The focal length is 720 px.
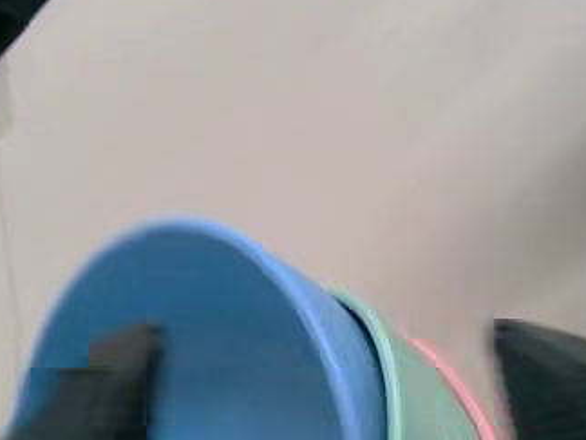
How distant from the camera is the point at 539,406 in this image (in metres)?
0.09

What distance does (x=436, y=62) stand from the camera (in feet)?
0.97

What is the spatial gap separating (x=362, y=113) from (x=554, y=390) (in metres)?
0.23

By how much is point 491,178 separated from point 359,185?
0.06 meters

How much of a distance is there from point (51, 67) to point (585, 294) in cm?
41.8

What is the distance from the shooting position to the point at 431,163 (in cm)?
27.5

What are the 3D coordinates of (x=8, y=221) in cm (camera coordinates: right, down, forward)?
(-18.4, 0.1, 45.4)

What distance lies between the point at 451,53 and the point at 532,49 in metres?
0.03

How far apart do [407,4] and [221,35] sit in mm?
116

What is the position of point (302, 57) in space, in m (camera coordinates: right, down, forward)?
(0.004, -0.077, 0.347)

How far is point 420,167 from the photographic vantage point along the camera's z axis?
0.28 meters

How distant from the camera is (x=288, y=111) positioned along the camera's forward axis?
1.102 ft

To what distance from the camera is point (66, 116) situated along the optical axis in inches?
18.44

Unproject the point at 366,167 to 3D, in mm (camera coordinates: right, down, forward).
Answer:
(29, -21, 293)

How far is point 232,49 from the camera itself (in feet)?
1.26

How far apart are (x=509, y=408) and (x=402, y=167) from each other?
7.47 inches

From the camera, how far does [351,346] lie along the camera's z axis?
13.5cm

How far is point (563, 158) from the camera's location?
0.799ft
